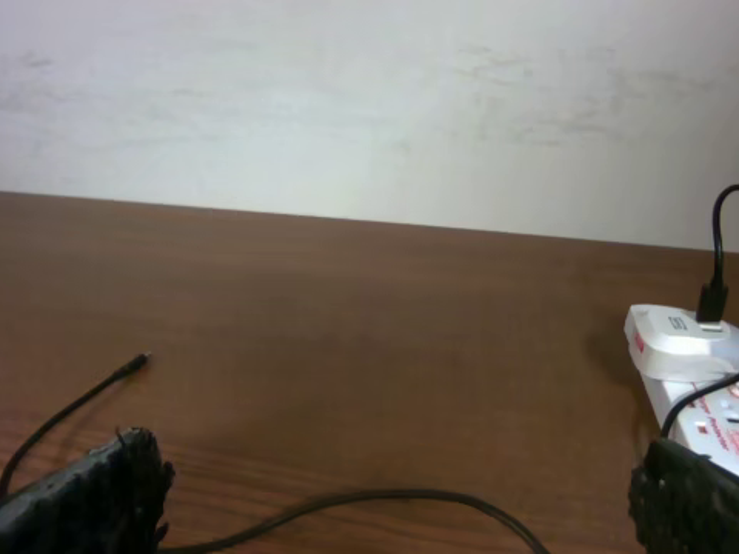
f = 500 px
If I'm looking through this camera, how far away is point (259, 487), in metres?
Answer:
About 0.294 m from the camera.
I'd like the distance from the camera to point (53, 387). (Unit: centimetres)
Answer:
That's 37.3 cm.
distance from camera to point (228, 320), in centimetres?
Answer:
It's 44.7 cm away.
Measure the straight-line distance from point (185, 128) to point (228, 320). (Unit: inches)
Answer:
I get 12.1 in.
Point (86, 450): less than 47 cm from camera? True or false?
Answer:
true
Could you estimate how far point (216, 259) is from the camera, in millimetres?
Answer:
550 mm.
